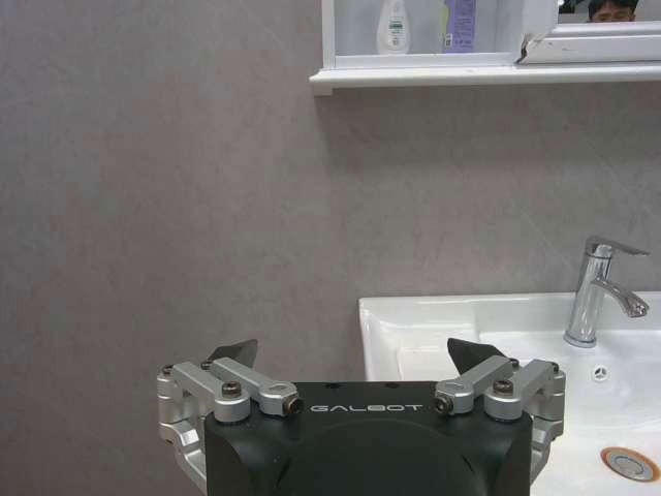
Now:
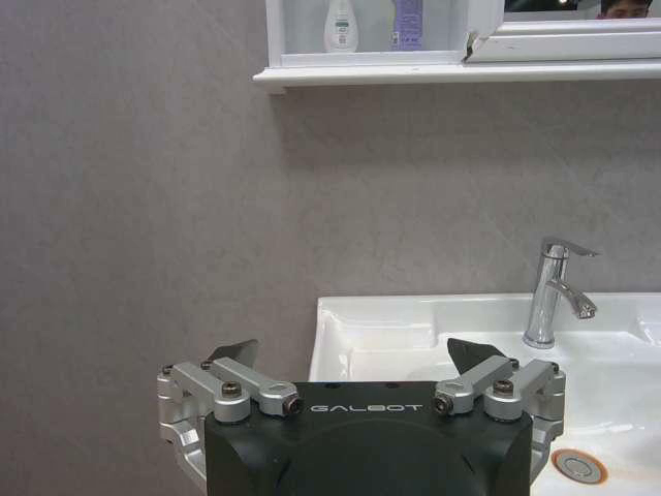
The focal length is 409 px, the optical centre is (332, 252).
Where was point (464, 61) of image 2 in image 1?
[517, 63]
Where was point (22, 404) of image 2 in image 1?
[56, 407]
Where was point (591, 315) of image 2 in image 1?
[643, 314]
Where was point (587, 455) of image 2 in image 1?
[637, 453]
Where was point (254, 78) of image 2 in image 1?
[310, 79]
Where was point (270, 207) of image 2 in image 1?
[312, 208]
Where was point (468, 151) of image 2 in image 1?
[510, 152]
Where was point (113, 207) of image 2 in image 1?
[153, 208]
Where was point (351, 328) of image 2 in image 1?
[394, 328]
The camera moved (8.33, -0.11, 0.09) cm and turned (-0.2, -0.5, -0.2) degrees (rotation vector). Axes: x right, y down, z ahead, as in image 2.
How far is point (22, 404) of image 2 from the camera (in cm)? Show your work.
Same point in image 1: (56, 407)
Lens distortion: small
With the camera's turn undone = (56, 407) rotated by (0.2, 0.5, 0.2) degrees = (61, 404)
Disparity in x = 61 - 22 = 39 px
Pixels from centre = 61 - 332 = -271 px
Depth = (focal length × move right - pixels from centre × move ahead) / disparity = (409 × 8.33 - (-271) × 0.09) / 39 = (3406.97 - (-24.39)) / 39 = 3431.36 / 39 = 88.0 cm
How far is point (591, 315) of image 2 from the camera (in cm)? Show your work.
Same point in image 1: (643, 314)
Lens distortion: small
With the camera's turn undone = (643, 314) rotated by (0.2, 0.5, 0.2) degrees = (648, 314)
Disparity in x = 648 - 591 = 57 px
Pixels from centre = 648 - 332 = 316 px
Depth = (focal length × move right - pixels from centre × move ahead) / disparity = (409 × 8.33 - 316 × 0.09) / 57 = (3406.97 - 28.44) / 57 = 3378.53 / 57 = 59.3 cm
